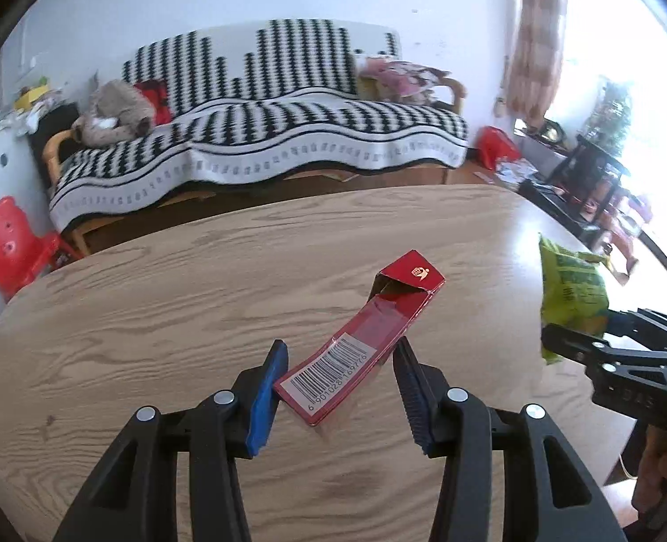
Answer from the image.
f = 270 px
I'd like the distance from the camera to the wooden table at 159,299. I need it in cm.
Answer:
26.2 centimetres
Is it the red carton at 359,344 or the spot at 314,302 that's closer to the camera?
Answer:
the red carton at 359,344
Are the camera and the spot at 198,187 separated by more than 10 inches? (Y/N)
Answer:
Y
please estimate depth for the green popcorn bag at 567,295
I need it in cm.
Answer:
13.5 centimetres
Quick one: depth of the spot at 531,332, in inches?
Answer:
9.5 inches
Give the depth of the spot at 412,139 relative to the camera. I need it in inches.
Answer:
34.2 inches
